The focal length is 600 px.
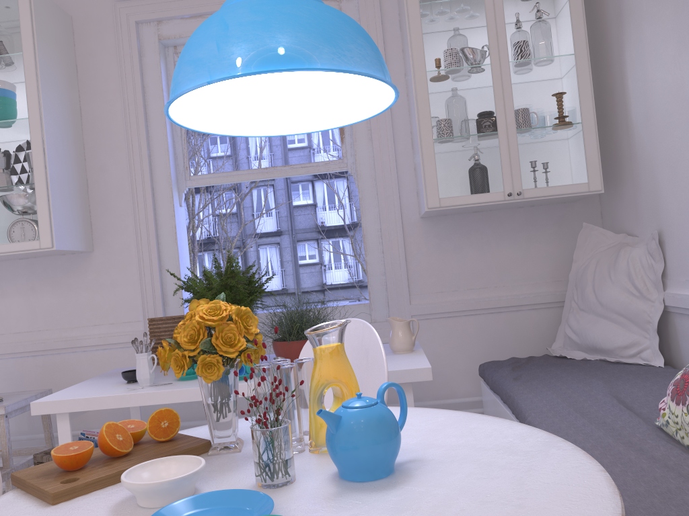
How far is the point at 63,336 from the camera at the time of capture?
3.28 metres

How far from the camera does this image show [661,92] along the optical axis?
238 cm

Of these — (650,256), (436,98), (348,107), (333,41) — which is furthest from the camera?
(436,98)

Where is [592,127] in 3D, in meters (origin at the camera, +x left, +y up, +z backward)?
(-1.14, 0.60, -2.75)

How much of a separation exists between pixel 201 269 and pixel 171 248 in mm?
3413

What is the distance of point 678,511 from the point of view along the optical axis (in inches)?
45.0

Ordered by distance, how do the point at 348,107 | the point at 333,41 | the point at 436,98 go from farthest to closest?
the point at 436,98 > the point at 348,107 > the point at 333,41

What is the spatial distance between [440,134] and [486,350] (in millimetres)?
1171

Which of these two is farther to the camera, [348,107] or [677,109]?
[677,109]

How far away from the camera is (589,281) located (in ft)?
9.22

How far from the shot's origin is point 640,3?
248 cm

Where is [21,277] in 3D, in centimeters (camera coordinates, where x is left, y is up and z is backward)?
(179, -11, -331)

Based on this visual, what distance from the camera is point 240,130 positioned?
1.69 meters

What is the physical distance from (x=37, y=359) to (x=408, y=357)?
215cm

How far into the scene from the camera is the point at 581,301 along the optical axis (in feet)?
9.30

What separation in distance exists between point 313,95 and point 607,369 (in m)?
1.68

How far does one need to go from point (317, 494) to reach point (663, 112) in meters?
2.13

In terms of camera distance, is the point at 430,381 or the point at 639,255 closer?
the point at 639,255

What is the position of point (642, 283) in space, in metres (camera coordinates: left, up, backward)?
(-1.28, -0.11, -2.56)

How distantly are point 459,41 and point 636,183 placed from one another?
1036 millimetres

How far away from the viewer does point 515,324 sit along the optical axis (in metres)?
3.15

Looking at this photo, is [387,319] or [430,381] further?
[430,381]

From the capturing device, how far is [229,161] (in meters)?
3.40
